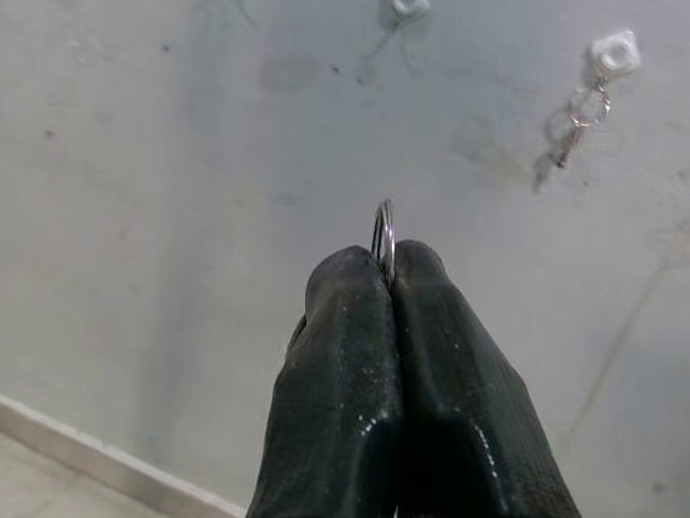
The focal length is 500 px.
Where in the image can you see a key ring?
[384,233]

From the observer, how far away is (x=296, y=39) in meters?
0.609

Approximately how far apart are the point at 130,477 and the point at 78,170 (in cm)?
55.7

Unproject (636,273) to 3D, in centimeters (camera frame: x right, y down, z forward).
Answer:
(35.5, 1.7, 60.1)

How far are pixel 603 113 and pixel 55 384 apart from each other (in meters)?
0.973

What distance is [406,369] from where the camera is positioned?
64 millimetres

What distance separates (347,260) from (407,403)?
0.031 metres

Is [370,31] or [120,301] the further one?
[120,301]

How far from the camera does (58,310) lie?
2.772 feet

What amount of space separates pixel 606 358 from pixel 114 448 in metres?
0.837

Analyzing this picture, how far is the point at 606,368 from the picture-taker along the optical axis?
0.645m

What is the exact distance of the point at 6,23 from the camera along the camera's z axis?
777 mm

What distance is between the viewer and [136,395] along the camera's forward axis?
857 mm

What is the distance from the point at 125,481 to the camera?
906 millimetres

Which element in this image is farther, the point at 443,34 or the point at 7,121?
the point at 7,121

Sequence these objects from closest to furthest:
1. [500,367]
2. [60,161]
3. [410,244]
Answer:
[500,367] → [410,244] → [60,161]

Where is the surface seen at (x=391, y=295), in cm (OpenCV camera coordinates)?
(0.7, 0.6, 7.8)

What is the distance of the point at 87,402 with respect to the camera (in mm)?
886
